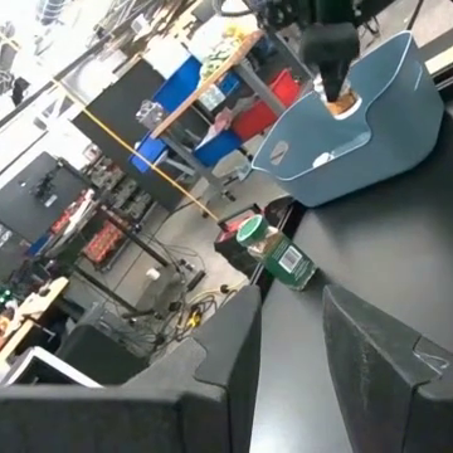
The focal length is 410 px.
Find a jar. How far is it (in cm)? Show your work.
Pixel: (269, 246)
Edge pixels: (243, 221), (307, 282)
Apparent span = √((307 − 243)² + (282 − 221)²) = 88 px
True span ≈ 11.6 cm
Distance from the camera = focal length × true span ÷ apparent span = 410 × 11.6 ÷ 88 = 54.0 cm
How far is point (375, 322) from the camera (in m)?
0.081
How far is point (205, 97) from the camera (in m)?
4.214
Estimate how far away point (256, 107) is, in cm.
337.2
